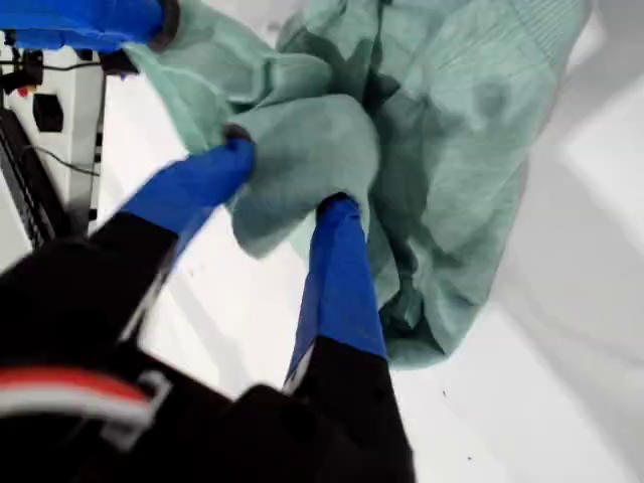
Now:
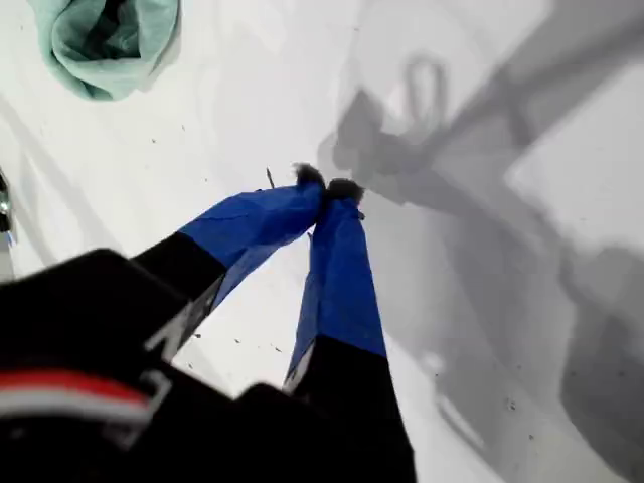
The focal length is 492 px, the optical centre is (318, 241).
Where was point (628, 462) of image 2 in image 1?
out of view
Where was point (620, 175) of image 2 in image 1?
out of view
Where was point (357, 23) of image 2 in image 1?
out of view
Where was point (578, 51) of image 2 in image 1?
out of view
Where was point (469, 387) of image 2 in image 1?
out of view
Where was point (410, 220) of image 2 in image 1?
out of view
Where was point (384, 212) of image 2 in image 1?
out of view
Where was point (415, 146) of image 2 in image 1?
out of view
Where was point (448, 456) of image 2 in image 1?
out of view
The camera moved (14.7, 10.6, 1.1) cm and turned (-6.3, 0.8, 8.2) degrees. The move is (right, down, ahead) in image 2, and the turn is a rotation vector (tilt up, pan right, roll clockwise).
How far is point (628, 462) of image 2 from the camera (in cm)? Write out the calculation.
Match in image 1: out of view, so can't triangulate
Depth ≈ 13.5 cm
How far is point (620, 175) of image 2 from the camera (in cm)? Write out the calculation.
Match in image 1: out of view, so can't triangulate
Depth ≈ 11.6 cm
